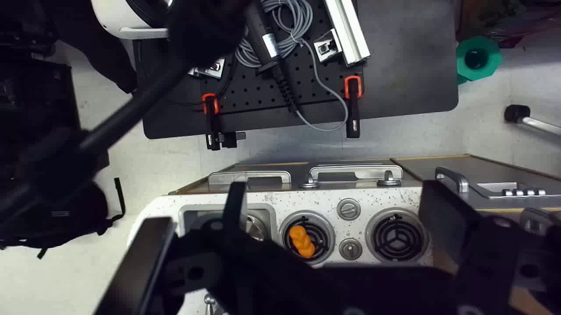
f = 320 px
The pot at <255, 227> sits 79.3 centimetres from the camera.
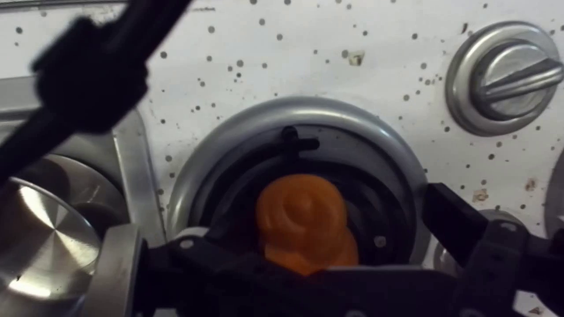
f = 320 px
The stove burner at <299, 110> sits 13.6 centimetres from the camera.
